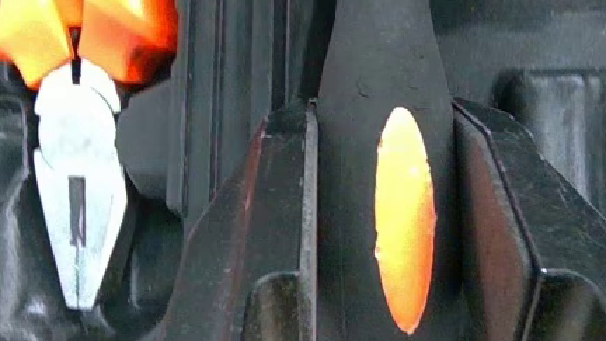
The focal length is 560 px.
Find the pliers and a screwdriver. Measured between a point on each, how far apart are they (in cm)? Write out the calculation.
Pliers: at (77, 3), depth: about 11.1 cm
Screwdriver: at (389, 173), depth: about 7.4 cm
Difference in the image plane: about 6.6 cm
Depth difference = 11.1 - 7.4 = 3.7 cm
Total distance = sqrt(difference in the image plane^2 + depth difference^2) = sqrt(6.6^2 + 3.7^2) = 7.6 cm
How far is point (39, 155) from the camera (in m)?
0.109
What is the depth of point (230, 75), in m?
0.097
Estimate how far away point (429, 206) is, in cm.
7.5
